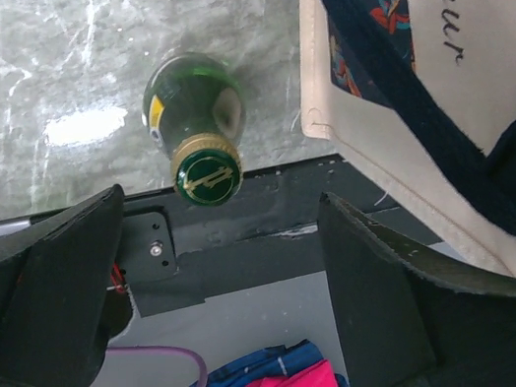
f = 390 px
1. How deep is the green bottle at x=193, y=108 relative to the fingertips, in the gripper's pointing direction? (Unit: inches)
2.0 inches
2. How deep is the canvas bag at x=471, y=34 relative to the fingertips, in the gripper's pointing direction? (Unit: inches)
1.5 inches
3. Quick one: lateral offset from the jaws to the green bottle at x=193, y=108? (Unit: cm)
left: 1.4 centimetres
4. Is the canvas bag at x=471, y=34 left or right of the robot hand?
right
